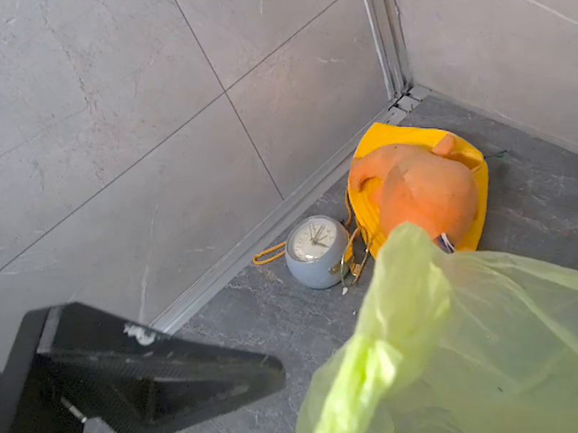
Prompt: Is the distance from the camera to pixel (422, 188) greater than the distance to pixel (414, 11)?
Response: nope

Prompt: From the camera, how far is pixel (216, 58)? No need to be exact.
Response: 65 cm

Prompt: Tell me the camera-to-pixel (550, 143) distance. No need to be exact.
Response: 61 cm

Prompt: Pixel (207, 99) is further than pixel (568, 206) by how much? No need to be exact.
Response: 11 cm

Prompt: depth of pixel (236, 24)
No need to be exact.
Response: 64 cm

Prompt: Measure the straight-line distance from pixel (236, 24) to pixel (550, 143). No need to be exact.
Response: 44 cm

